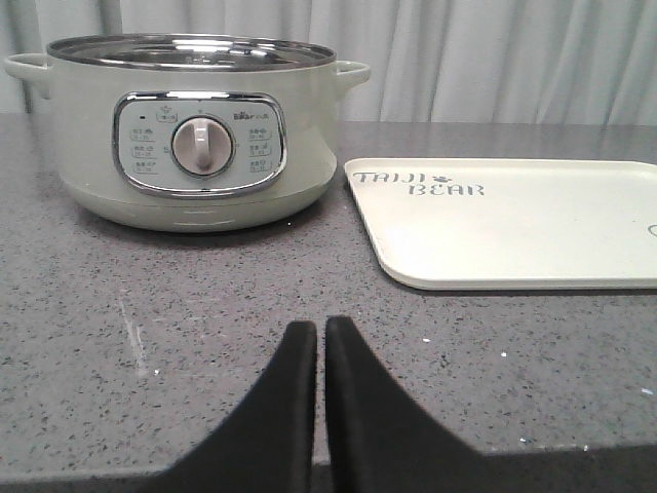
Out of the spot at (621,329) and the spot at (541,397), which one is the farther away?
the spot at (621,329)

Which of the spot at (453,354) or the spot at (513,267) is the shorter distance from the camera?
the spot at (453,354)

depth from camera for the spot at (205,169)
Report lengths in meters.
0.353 meters

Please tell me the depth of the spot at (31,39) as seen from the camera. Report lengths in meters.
0.739 meters

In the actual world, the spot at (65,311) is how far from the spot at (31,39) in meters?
0.593 meters

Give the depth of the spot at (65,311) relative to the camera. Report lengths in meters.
0.313 meters

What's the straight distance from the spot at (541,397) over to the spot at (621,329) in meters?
0.098 meters

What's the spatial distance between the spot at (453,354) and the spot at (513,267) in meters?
0.117 meters

